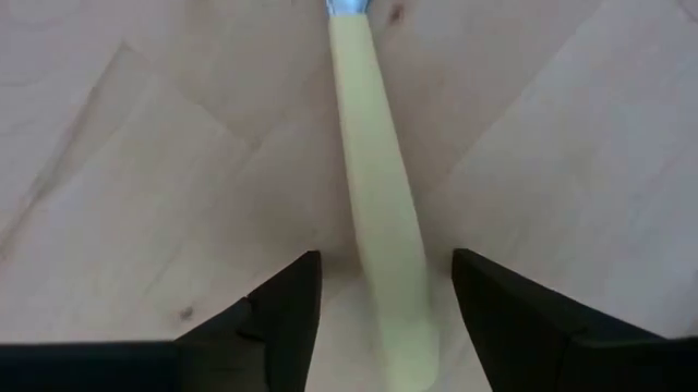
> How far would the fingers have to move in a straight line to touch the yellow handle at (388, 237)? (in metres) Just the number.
0.021
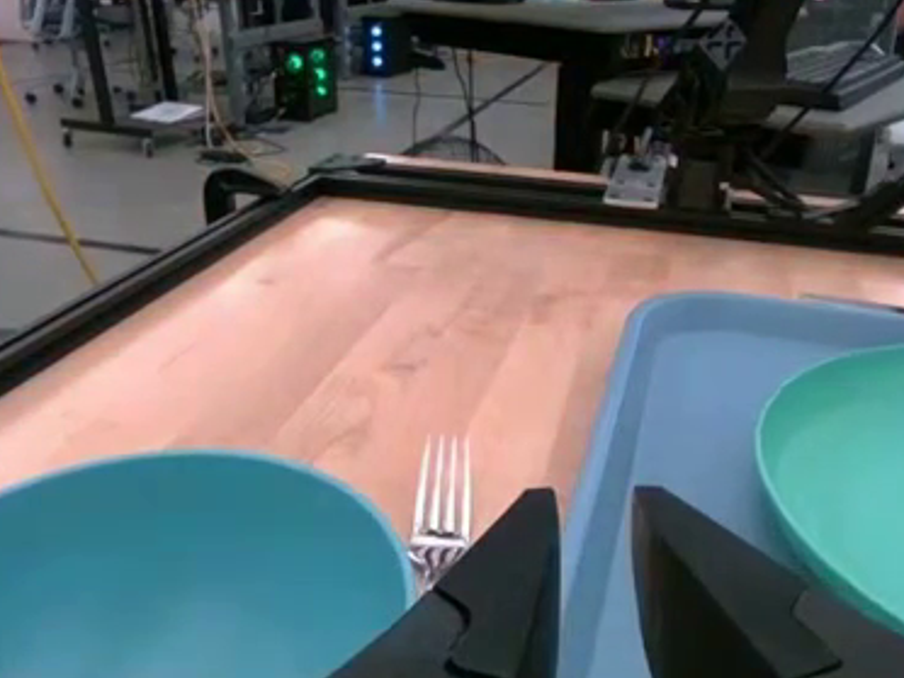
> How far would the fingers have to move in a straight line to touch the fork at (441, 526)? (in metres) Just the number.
0.252
